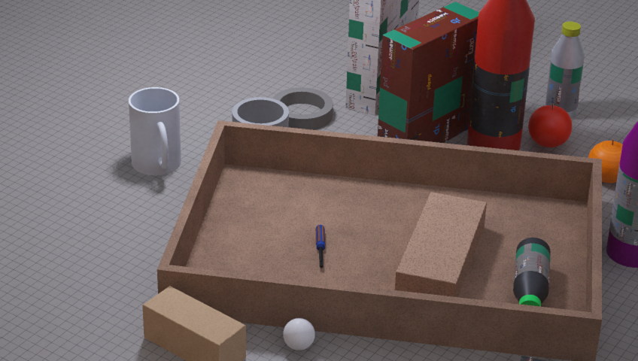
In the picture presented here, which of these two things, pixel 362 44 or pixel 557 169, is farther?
pixel 362 44

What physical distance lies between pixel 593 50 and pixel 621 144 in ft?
1.41

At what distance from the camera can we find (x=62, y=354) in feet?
6.72

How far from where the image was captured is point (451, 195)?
7.825 feet

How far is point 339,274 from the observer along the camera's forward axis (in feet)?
7.24

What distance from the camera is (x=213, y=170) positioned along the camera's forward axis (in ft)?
7.71

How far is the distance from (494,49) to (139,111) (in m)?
0.56

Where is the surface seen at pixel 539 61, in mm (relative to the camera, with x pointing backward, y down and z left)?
(-2760, -215, -396)

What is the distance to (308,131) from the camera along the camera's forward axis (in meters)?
2.39

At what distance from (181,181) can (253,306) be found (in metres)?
0.38

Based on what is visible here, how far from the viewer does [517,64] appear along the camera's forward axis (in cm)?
239.3

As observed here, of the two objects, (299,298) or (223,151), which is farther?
(223,151)

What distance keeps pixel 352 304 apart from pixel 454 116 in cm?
54.8

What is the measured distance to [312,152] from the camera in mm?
2406

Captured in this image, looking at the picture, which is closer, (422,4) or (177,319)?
(177,319)

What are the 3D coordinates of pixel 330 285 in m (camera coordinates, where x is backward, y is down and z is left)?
(-2.066, 0.141, -0.016)

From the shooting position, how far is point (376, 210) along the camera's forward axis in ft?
7.70

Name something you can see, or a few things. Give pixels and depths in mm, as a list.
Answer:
- ball [299,334]: 2040 mm
- box [428,76]: 2408 mm
